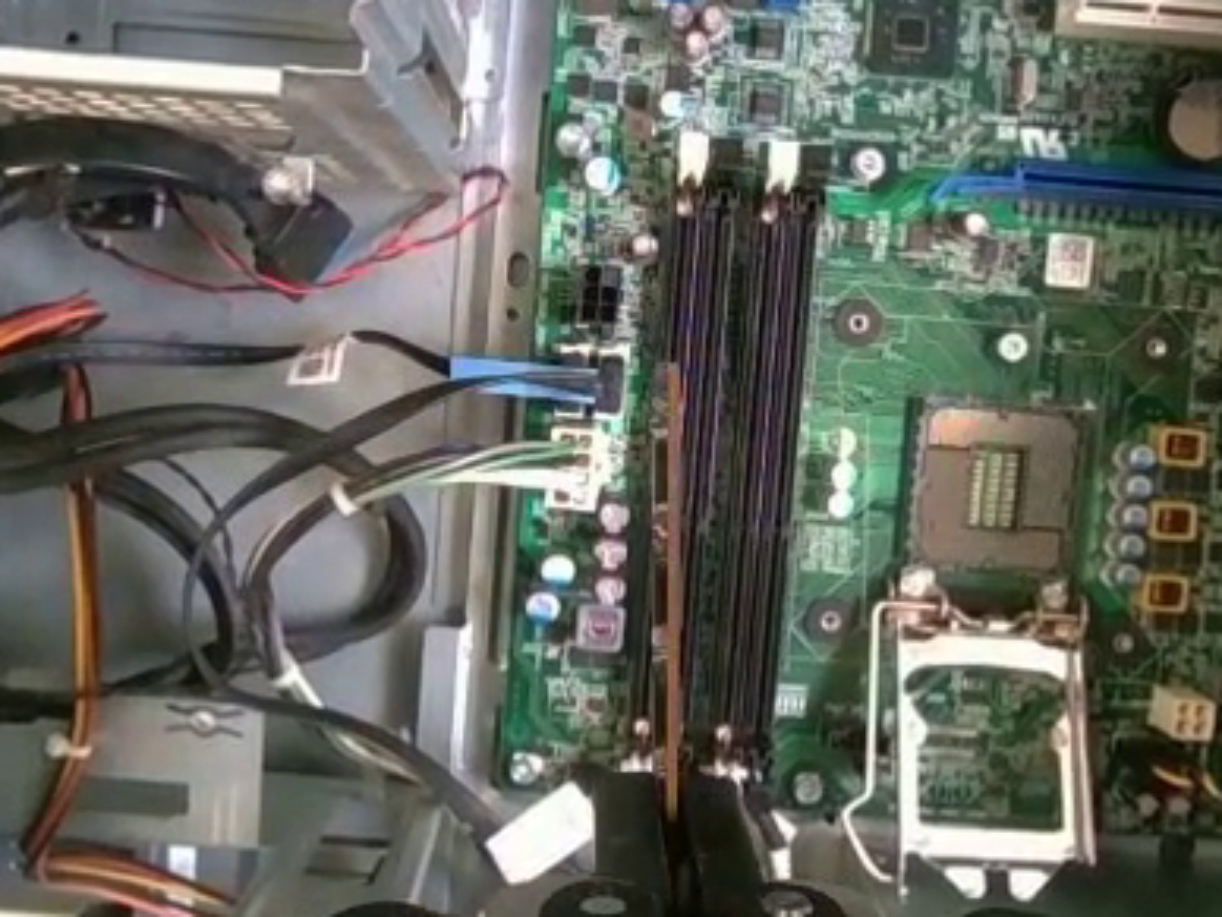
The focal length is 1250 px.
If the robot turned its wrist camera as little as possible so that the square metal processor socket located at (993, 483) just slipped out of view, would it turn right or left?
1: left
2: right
1
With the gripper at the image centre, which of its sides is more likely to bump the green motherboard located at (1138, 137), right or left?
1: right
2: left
1
